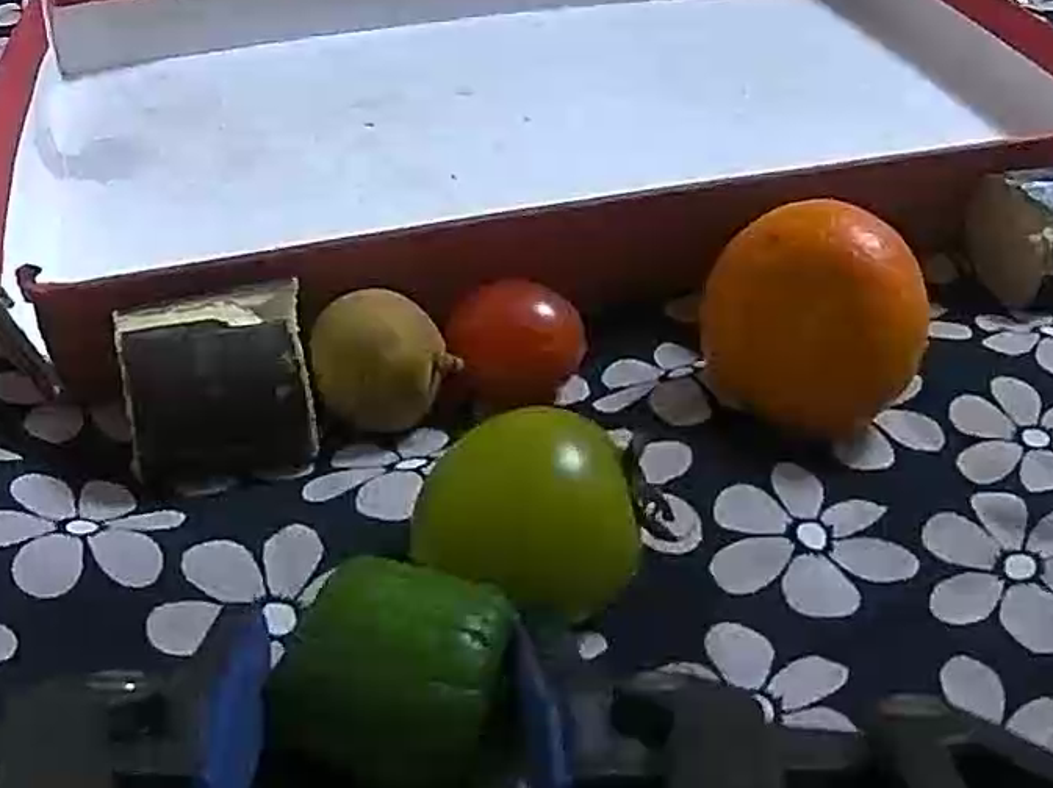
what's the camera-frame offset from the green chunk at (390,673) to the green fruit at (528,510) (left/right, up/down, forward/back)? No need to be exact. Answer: Right by 2 centimeters / up by 2 centimeters / forward by 3 centimeters
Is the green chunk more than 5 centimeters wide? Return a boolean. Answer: False
